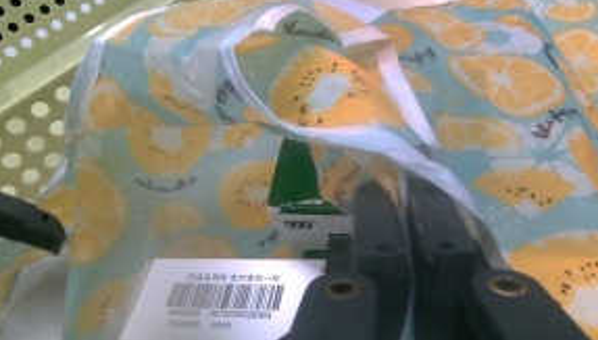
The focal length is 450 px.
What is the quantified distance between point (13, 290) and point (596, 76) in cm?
36.0

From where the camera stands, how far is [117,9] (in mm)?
472

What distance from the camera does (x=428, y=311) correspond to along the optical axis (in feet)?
0.248

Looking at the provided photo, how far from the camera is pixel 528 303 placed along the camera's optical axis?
2.43 inches

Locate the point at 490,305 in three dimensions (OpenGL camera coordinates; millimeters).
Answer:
(28, -20, -62)

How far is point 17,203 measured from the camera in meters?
0.212

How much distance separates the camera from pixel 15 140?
0.273 metres

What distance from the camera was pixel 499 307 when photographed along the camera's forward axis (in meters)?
0.062

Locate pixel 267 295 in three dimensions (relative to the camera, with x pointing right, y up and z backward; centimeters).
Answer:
(-0.8, -3.5, -12.8)

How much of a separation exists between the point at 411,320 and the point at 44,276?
26.6 cm

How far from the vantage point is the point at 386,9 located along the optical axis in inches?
15.66

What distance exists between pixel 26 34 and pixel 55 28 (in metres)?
0.024

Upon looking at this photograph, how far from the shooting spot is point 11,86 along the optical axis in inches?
16.87

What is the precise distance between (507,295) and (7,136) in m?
0.280

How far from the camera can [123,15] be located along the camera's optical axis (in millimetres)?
472

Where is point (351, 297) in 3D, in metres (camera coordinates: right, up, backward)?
(0.008, -0.019, -0.068)
